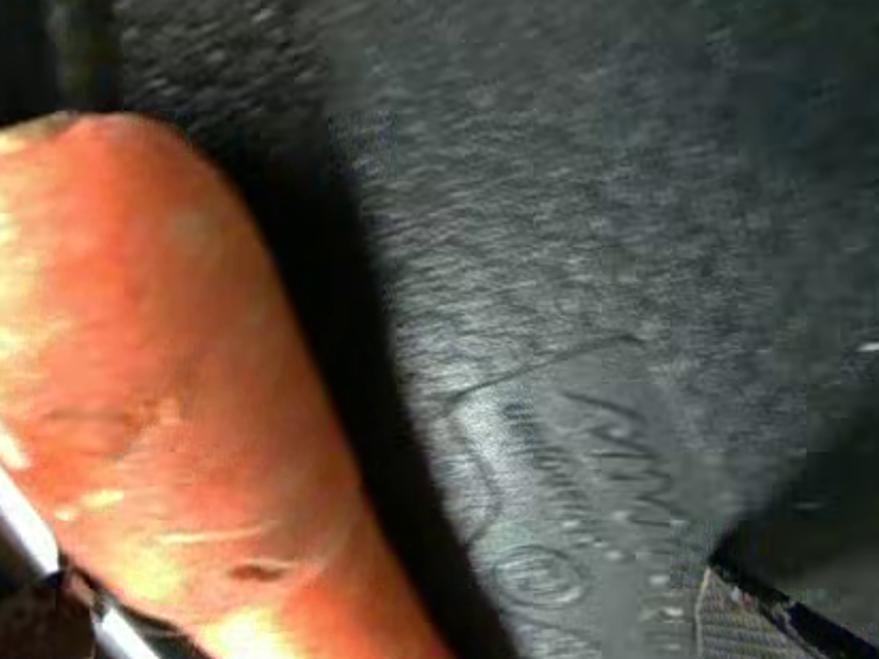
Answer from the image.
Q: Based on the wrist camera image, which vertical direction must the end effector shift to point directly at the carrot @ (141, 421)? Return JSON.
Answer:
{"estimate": "up"}
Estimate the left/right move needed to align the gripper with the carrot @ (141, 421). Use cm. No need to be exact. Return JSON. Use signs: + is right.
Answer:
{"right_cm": -2}
